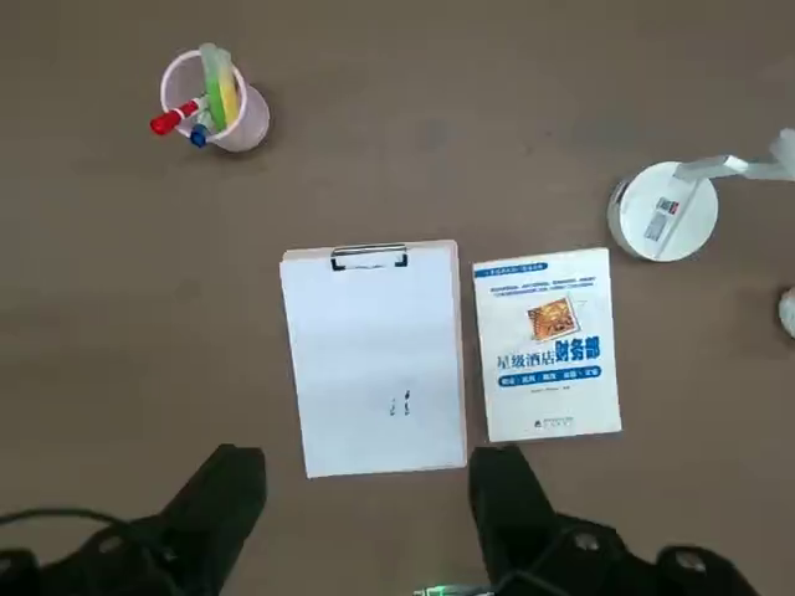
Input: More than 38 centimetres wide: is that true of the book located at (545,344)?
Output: No
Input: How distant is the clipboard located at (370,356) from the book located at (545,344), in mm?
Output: 226 millimetres
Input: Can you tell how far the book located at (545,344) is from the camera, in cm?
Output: 61.3 centimetres
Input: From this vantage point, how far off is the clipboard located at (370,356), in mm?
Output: 628 millimetres
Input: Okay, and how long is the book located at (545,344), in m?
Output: 0.244 metres
